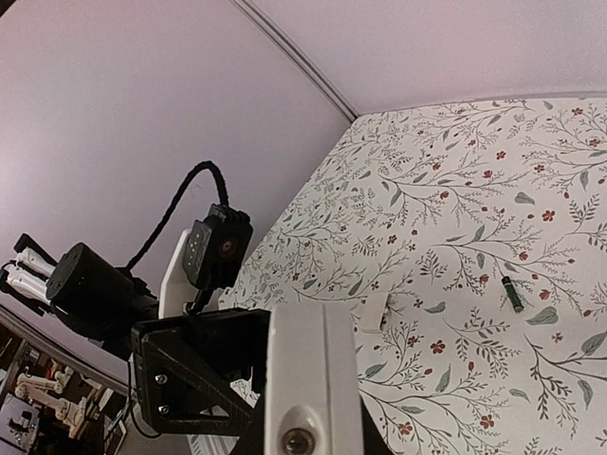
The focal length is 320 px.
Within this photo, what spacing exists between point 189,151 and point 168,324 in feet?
2.06

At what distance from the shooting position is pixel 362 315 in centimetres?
42.2

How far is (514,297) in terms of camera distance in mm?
282

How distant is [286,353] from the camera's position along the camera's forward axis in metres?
0.07

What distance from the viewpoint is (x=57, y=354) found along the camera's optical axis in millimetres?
643

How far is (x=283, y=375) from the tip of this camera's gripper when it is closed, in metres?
0.03

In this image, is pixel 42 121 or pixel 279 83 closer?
pixel 42 121

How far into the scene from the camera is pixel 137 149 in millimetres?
682

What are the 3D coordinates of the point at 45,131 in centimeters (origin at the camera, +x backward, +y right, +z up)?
(-56.4, -60.3, 22.2)

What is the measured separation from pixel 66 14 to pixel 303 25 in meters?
0.59

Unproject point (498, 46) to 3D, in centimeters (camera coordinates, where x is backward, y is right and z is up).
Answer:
(-41.1, 31.9, 29.6)

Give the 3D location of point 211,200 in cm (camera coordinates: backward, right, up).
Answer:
(-79.3, -23.4, 6.6)

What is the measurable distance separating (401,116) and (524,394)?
62.8cm

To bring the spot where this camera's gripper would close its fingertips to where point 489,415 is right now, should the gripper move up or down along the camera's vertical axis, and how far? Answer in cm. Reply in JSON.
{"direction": "down", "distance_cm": 12.3}

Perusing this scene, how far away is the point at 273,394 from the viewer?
0.06m

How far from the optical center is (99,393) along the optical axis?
1.00m

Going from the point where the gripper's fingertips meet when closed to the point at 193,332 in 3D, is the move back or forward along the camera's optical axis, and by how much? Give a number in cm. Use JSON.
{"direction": "forward", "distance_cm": 10.1}

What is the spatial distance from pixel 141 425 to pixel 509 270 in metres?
0.88

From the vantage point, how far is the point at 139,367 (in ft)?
0.57

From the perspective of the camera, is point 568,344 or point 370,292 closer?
point 568,344

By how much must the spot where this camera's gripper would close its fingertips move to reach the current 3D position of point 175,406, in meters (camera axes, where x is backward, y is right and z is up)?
(-0.071, -0.079, -0.056)

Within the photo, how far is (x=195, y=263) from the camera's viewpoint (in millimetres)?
198

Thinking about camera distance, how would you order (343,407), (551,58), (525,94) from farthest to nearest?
(525,94) → (551,58) → (343,407)

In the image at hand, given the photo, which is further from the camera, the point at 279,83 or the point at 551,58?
the point at 279,83

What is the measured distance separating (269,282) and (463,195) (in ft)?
1.35

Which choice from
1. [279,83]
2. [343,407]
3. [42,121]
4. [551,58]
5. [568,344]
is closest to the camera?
[343,407]

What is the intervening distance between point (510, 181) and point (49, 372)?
1588mm
